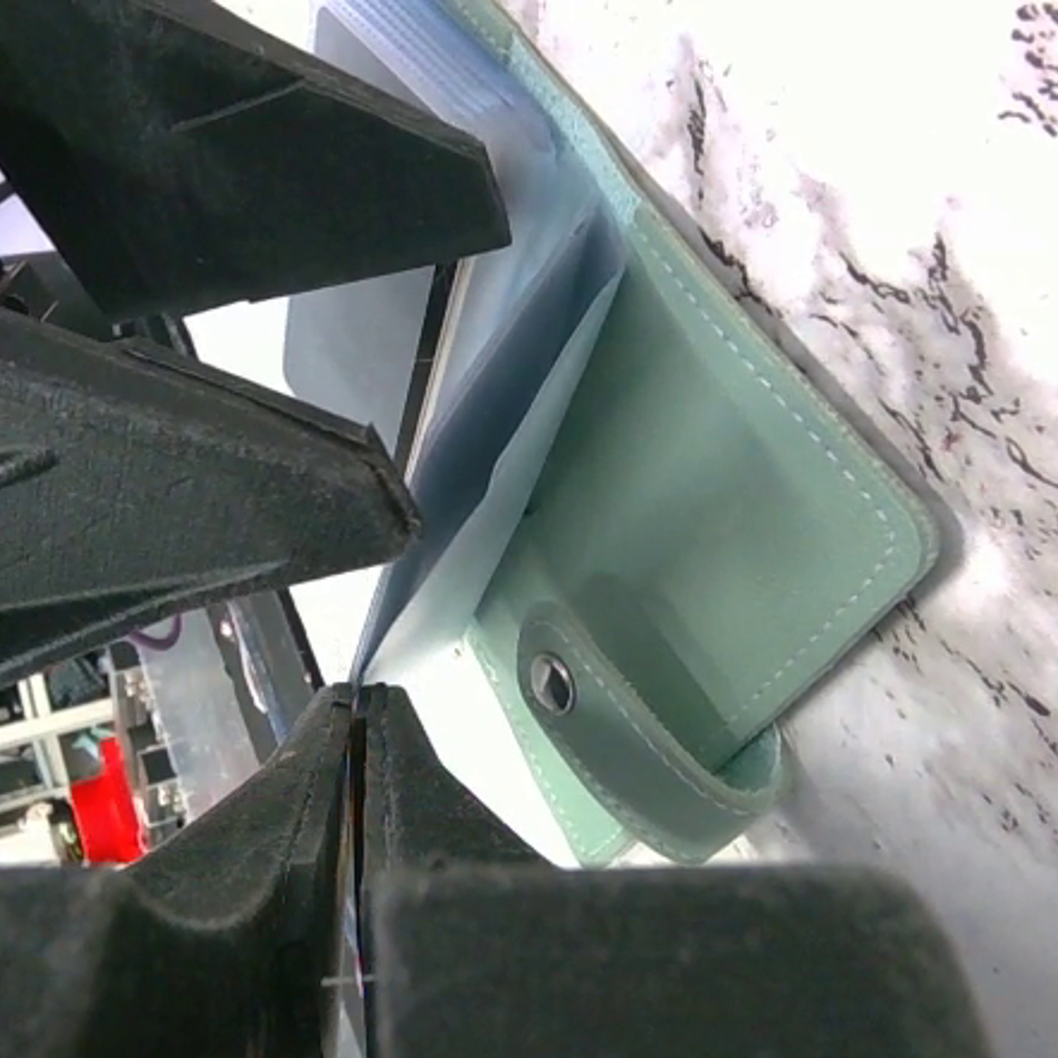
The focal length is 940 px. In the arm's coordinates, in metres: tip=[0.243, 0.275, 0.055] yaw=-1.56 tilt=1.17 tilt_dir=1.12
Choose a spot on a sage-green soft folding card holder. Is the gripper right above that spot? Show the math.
Sage-green soft folding card holder: pixel (714, 539)
Going straight down, the gripper lands at: (522, 662)
Offset right in the image ≈ 0.030 m
Offset up in the image ≈ 0.033 m
Image right, in the arm's axes = (cos(yaw), sin(yaw)) = (cos(-1.56), sin(-1.56)) = (0.011, -1.000)
Image up, in the arm's axes = (-sin(yaw), cos(yaw)) = (1.000, 0.011)
Move = offset right × image right + offset up × image up = 0.030 × (0.011, -1.000) + 0.033 × (1.000, 0.011) = (0.033, -0.030) m
Target = tip + move = (0.243, 0.275) + (0.033, -0.030) = (0.276, 0.245) m
Length of the move = √(0.033² + (-0.030)²) = 0.045 m
Lined up (within 0.02 m)? 0.045 ≥ 0.02, so no
